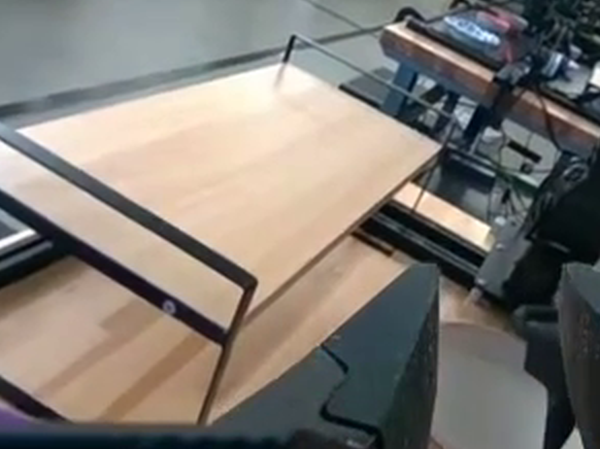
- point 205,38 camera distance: 3858 mm.
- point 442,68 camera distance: 1778 mm.
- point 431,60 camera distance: 1787 mm.
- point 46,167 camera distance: 388 mm.
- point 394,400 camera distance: 64 mm.
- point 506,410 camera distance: 600 mm.
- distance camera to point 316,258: 448 mm.
